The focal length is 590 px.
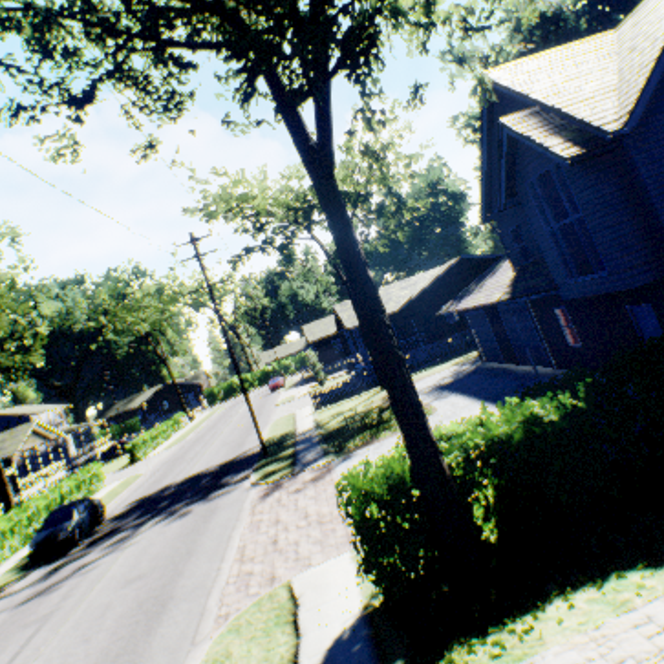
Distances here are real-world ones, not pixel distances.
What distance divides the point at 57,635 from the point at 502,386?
17.5m

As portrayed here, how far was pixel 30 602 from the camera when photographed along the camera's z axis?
20712mm

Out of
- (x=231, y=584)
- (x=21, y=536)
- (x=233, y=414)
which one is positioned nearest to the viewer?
(x=231, y=584)

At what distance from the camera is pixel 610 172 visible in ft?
49.1

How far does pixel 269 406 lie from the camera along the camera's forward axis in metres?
59.0

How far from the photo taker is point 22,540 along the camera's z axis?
31.8 m

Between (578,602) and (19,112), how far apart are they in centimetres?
1177

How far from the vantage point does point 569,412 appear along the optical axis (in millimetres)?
11661

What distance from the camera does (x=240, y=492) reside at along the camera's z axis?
24706 millimetres

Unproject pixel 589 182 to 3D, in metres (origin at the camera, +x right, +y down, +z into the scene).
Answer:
(6.90, -4.04, 14.92)

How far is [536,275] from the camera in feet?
69.9

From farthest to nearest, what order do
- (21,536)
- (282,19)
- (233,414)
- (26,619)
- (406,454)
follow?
(233,414) → (21,536) → (26,619) → (282,19) → (406,454)

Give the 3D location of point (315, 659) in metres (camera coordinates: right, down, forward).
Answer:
(-0.22, 4.92, 9.98)

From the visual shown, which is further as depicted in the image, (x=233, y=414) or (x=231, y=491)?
(x=233, y=414)

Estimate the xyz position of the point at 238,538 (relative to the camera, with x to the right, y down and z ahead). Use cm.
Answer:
(-267, 582, 1840)

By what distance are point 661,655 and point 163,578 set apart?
1359cm

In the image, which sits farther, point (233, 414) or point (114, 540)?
point (233, 414)

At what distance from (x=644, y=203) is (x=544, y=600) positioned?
10.5 metres

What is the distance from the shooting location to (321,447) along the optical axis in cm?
2720

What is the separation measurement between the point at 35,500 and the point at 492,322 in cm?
2633

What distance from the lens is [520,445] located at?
1070cm

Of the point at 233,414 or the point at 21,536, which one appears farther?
the point at 233,414

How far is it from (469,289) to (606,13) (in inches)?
1189
